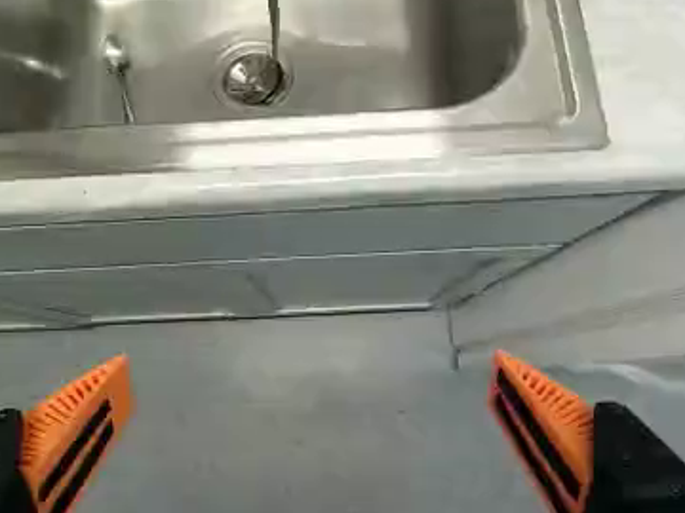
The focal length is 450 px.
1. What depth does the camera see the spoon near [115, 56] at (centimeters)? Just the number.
59.4
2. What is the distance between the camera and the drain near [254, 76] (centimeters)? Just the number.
61.5
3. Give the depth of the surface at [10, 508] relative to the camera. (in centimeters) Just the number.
10.4
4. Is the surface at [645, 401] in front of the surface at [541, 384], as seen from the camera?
No
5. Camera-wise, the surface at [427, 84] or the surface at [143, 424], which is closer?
surface at [427, 84]
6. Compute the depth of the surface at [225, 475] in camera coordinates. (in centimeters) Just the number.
104.0
